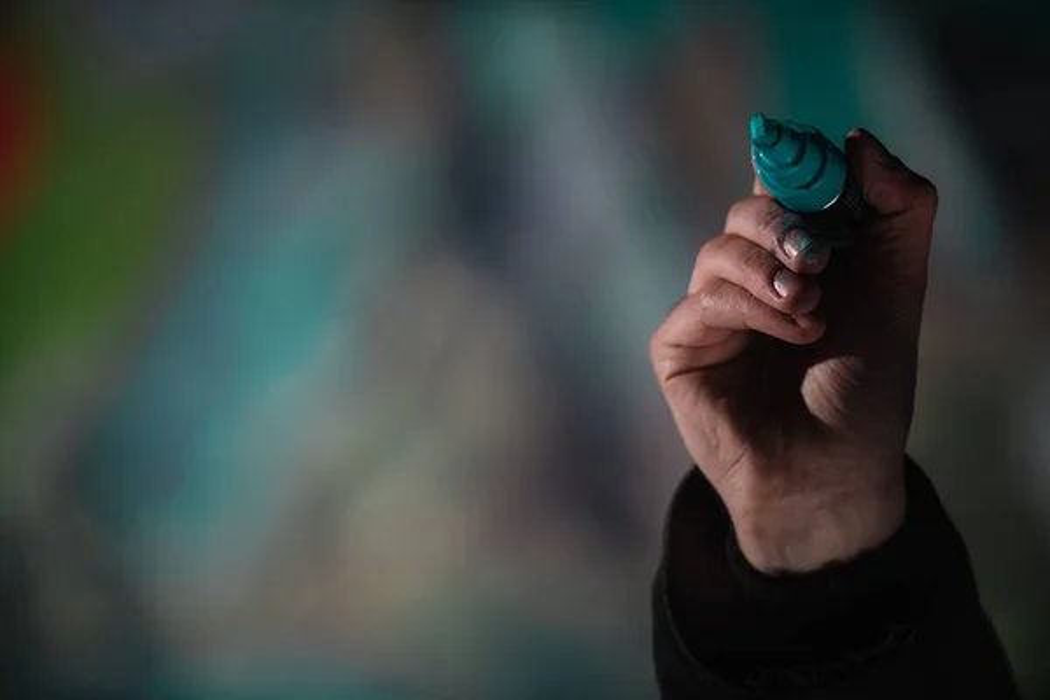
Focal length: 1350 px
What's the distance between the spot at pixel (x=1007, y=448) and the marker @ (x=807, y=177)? About 27.8 cm apart.
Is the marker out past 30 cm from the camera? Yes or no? yes
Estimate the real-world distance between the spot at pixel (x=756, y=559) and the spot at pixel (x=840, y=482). roughly 4.4 cm
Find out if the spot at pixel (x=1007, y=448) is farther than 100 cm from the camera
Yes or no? no
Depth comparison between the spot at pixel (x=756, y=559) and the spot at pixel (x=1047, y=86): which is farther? Looks like the spot at pixel (x=1047, y=86).
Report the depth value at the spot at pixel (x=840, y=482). 51.7 cm, roughly.
